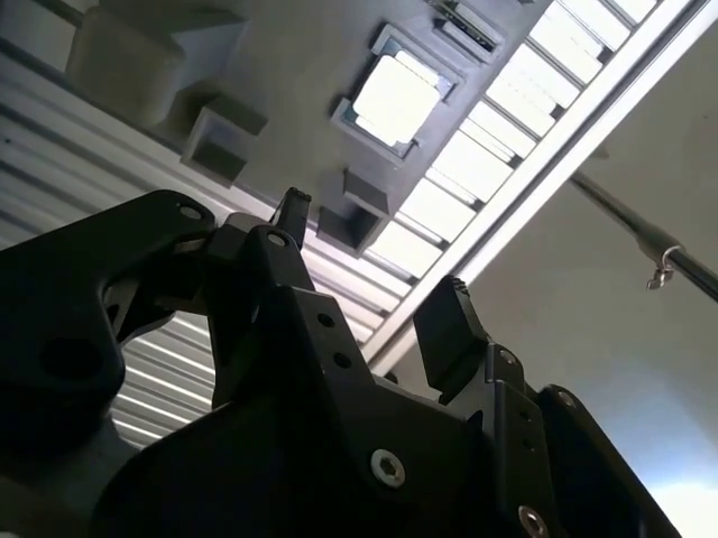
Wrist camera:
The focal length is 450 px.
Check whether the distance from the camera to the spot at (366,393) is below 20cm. Yes
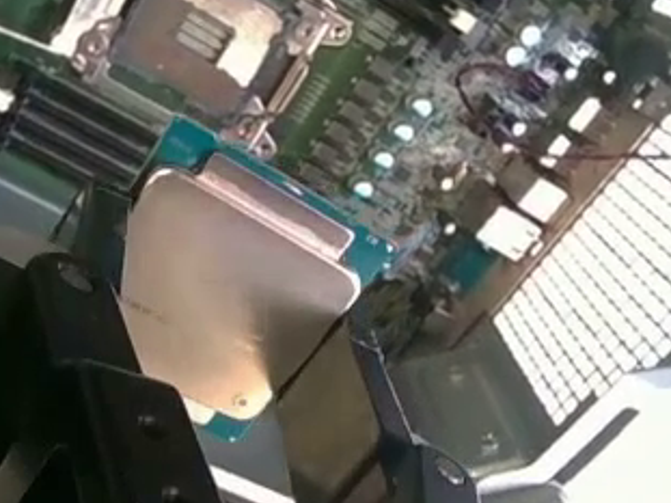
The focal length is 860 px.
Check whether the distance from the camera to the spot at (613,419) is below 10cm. No
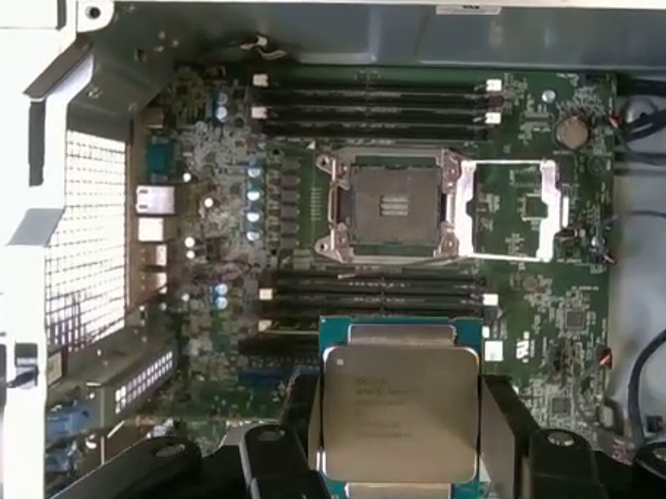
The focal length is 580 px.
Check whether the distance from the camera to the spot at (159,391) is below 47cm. Yes
